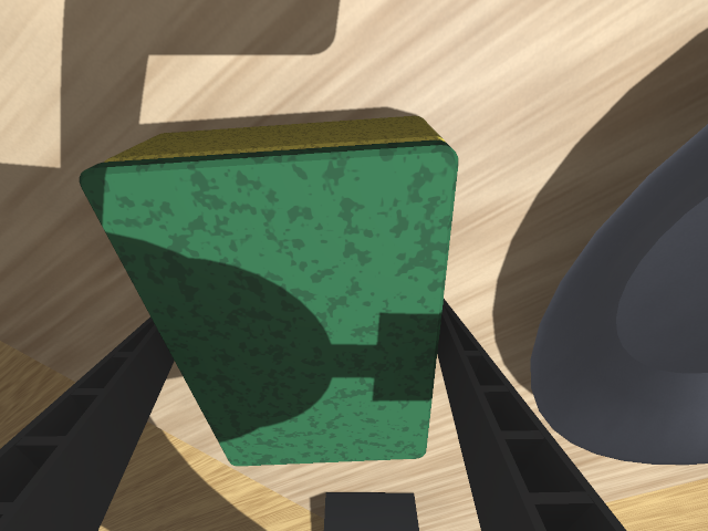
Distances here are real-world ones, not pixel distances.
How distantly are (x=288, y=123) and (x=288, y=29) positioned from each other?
2.0 cm

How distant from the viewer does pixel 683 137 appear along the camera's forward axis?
91 millimetres

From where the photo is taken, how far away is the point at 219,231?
0.069 metres

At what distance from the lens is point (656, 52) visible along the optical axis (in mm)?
80

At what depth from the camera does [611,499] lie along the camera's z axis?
21.8 cm

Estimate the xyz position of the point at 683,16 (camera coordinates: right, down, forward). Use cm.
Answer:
(7.5, -5.7, 7.6)

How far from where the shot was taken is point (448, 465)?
19.0 centimetres

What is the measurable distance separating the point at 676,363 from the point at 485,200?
116 mm

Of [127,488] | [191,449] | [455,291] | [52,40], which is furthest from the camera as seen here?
[127,488]

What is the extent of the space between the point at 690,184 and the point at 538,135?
40mm

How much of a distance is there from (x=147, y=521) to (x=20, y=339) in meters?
0.184

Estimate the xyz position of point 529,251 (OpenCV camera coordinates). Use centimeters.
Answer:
(5.8, -0.5, 11.1)

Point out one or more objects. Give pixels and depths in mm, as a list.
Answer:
- sponge [292,278]: 76 mm

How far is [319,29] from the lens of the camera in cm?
7.7

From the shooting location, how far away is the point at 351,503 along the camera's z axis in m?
0.202

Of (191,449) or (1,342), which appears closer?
(1,342)

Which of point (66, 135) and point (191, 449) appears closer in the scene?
point (66, 135)

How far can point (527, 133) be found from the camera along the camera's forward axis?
0.090m
